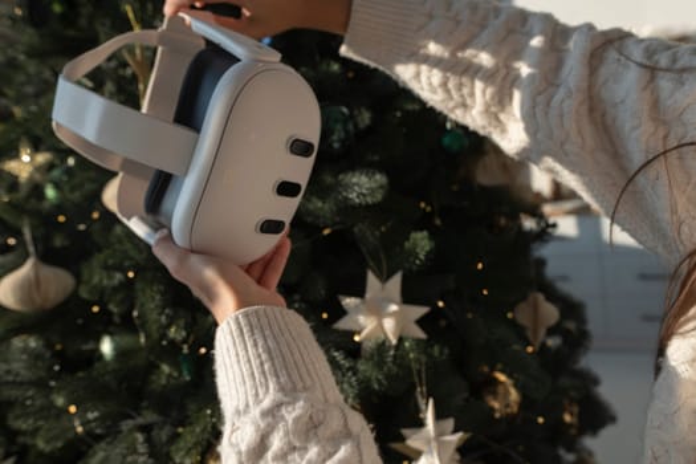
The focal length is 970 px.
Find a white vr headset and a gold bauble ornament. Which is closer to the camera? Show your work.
White vr headset: pixel (199, 139), depth ~ 81.3 cm
Gold bauble ornament: pixel (536, 317), depth ~ 125.5 cm
Compare the depths: 81.3 < 125.5
Closer: white vr headset
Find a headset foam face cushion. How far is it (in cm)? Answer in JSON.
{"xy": [191, 109], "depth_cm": 86.2}
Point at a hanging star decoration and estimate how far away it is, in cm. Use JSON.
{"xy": [382, 312], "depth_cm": 104.7}
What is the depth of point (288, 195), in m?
0.834
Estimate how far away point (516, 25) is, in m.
0.895
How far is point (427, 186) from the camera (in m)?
1.229
